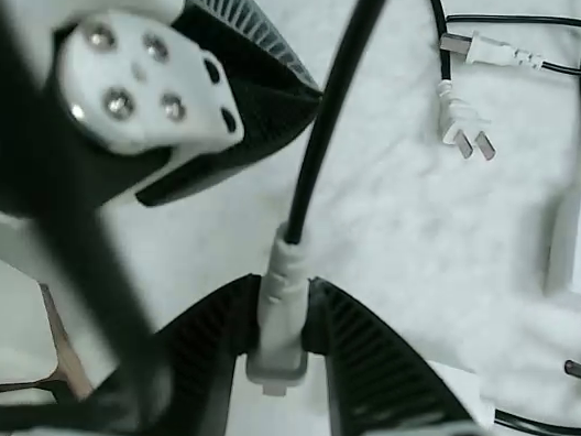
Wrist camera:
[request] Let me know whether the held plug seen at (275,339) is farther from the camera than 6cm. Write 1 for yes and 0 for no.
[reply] 1
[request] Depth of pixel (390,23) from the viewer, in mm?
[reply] Pixel (390,23) sits about 302mm away.
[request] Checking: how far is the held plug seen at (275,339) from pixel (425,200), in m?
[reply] About 0.147m apart.
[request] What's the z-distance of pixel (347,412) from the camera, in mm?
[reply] Approximately 88mm.
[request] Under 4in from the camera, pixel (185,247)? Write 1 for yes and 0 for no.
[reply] 0
